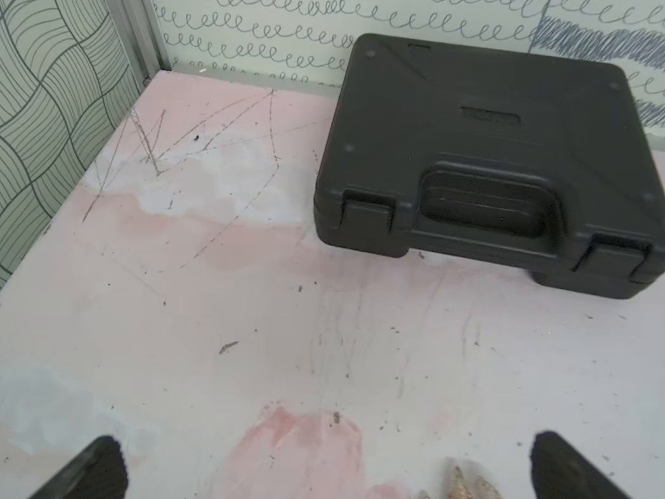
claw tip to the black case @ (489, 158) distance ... 245 mm
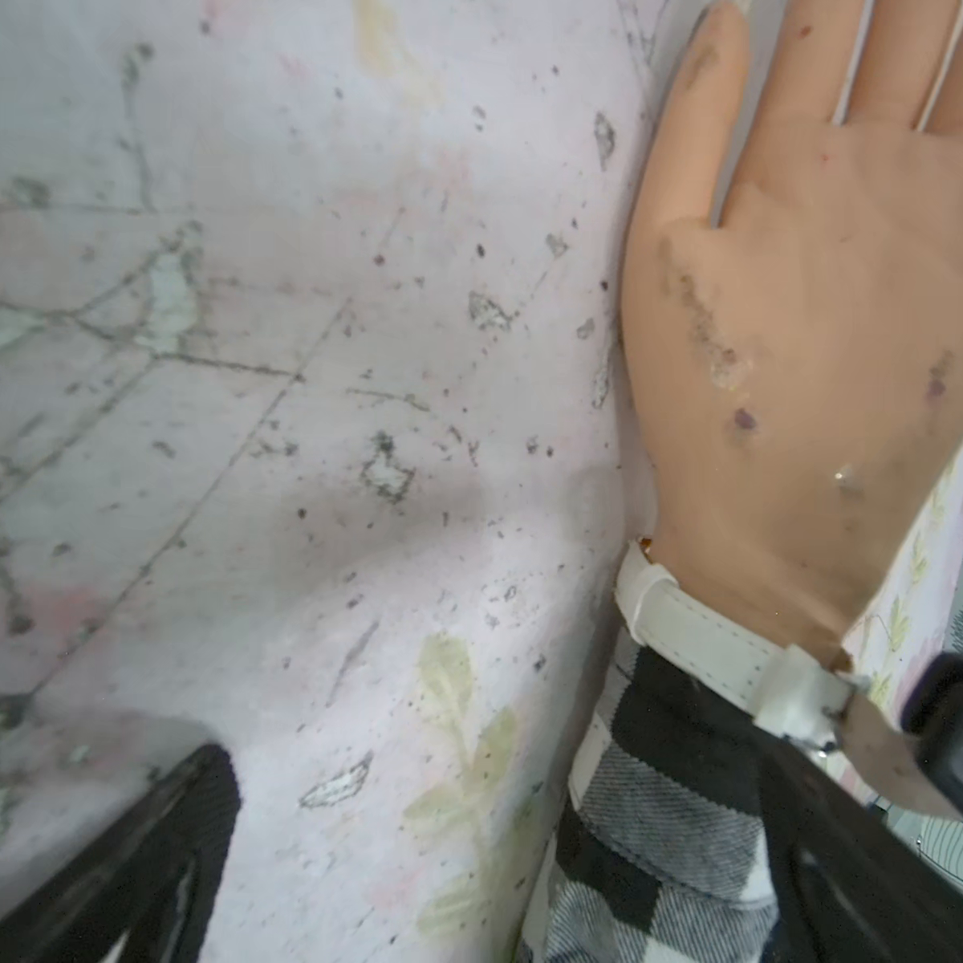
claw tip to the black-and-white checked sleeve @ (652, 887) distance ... 74 mm
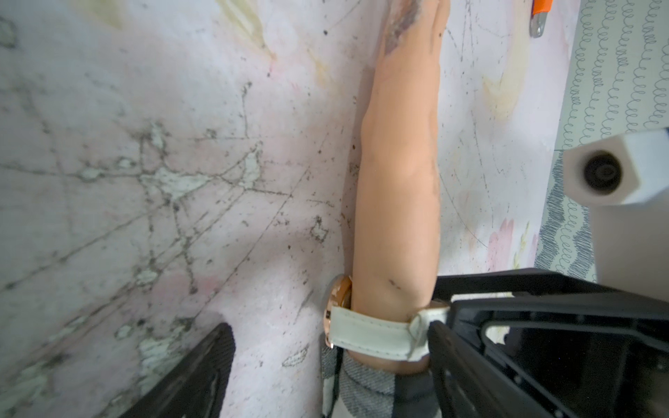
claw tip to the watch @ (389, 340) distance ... 23 mm
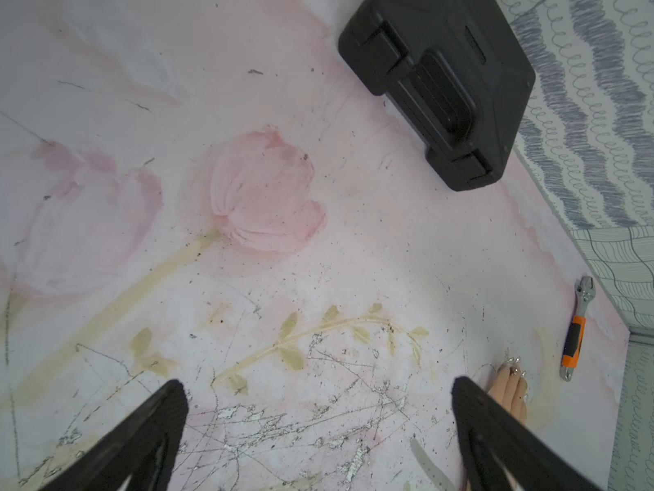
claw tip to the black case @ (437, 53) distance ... 315 mm
